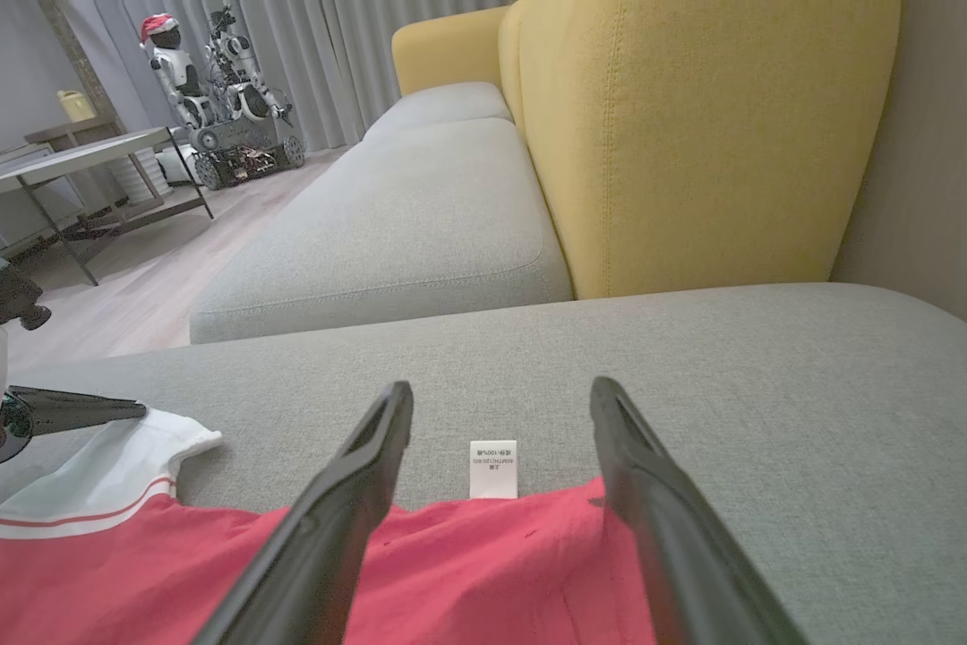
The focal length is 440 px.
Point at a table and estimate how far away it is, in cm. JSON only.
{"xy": [57, 160], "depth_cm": 162.4}
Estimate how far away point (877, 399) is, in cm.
27.1
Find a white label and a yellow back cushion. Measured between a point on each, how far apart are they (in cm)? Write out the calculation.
White label: pixel (493, 468), depth ≈ 24.1 cm
Yellow back cushion: pixel (691, 135), depth ≈ 43.0 cm
Gap in the image plane ≈ 34.0 cm
Depth gap = 43.0 - 24.1 = 18.9 cm
Distance = sqrt(gap in the image plane^2 + depth gap^2) = sqrt(34.0^2 + 18.9^2) = 38.9 cm
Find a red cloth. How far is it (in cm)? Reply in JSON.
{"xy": [459, 573], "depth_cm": 20.1}
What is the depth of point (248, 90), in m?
2.815
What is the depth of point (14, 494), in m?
0.292
